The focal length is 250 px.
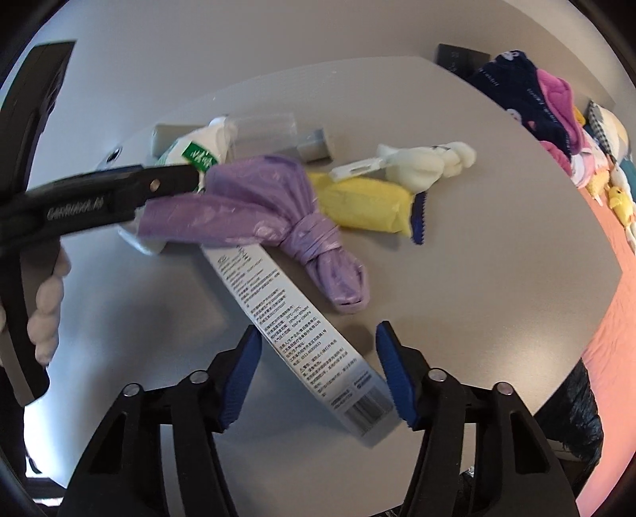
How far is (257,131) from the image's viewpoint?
0.546 feet

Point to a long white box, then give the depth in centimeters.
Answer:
(302, 330), 10.5 centimeters

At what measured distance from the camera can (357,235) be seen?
15.1 centimetres

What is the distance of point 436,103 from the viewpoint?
218mm

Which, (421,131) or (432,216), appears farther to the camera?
(421,131)

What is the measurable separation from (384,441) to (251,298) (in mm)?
103

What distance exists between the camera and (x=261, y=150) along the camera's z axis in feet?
0.575

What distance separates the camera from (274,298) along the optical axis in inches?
4.42

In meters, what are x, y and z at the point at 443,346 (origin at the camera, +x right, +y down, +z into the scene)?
(0.070, 0.045, 0.120)

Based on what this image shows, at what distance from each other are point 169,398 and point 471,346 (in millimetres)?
151

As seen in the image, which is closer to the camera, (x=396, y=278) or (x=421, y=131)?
(x=396, y=278)

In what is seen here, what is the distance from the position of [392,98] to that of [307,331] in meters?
0.268

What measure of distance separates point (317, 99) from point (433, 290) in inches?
9.28

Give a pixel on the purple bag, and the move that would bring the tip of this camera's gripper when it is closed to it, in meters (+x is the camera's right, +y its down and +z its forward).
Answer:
(278, 207), offset (-0.023, -0.070, 0.002)

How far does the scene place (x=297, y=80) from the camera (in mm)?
258

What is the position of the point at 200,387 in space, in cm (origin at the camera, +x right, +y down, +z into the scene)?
(-4.0, 4.0, 6.8)

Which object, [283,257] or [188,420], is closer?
[188,420]

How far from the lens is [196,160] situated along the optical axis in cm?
15.3

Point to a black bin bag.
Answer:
[576, 418]

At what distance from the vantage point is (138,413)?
0.050m
